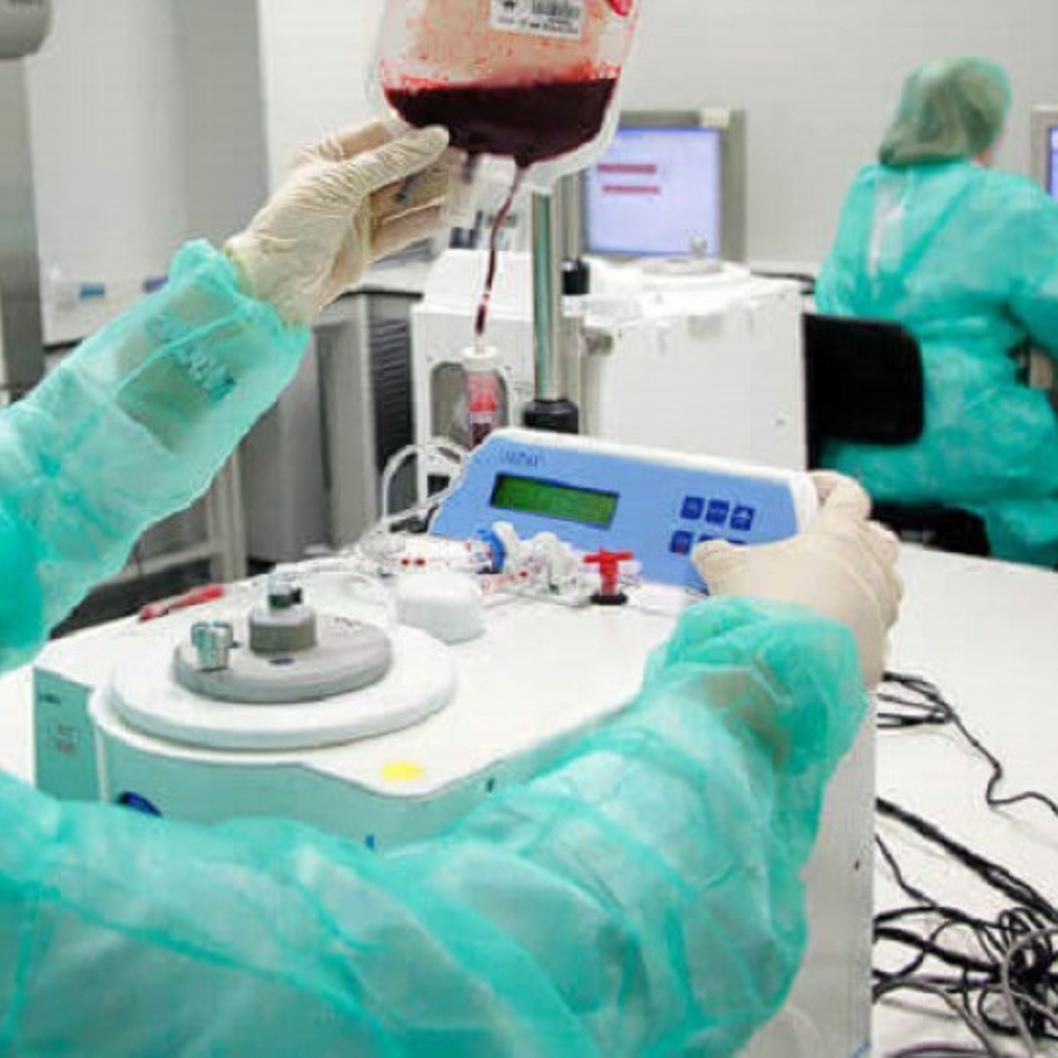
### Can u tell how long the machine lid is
0.6 feet

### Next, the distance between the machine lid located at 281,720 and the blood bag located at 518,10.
1.7 feet

